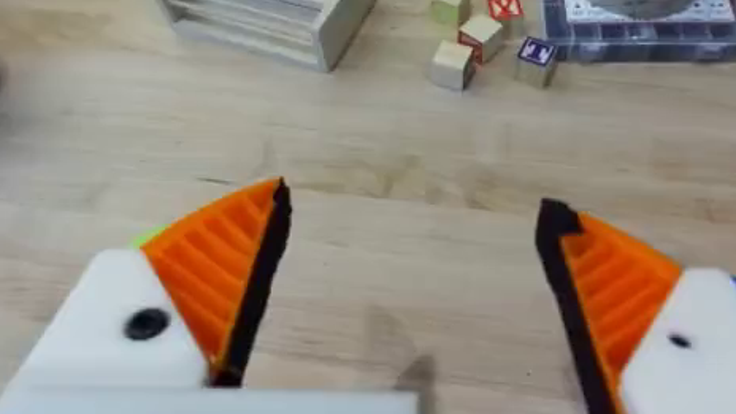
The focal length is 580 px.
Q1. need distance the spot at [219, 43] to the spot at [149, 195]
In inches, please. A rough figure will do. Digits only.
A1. 7

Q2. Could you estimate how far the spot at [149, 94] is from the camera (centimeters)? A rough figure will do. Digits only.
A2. 56

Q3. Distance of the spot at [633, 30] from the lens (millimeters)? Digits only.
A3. 494

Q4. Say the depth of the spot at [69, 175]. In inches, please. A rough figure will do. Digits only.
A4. 21

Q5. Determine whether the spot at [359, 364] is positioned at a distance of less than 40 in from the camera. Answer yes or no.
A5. Yes

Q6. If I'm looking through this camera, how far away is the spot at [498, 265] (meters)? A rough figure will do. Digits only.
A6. 0.44

